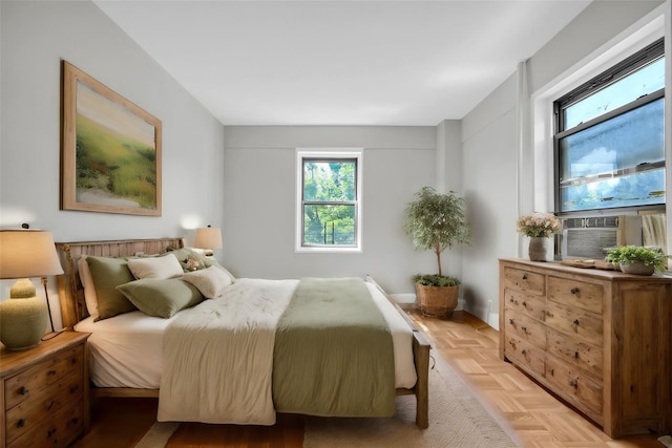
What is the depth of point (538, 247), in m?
2.59
